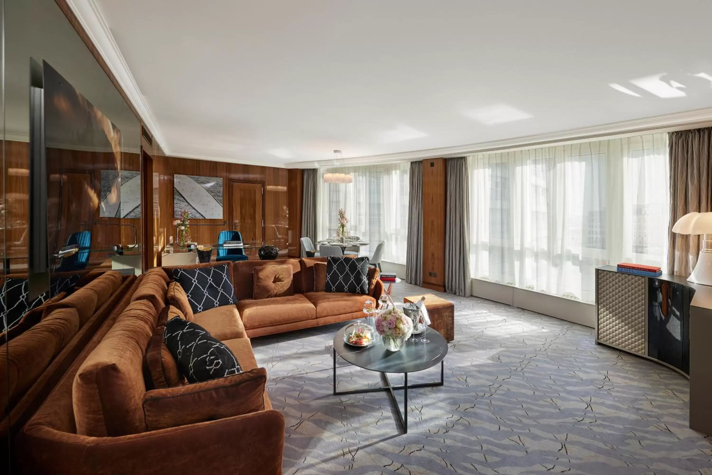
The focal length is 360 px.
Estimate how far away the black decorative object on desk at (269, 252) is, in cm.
484.0
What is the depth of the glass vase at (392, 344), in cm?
264.5
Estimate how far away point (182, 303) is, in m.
3.010
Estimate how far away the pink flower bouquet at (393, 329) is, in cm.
259.4
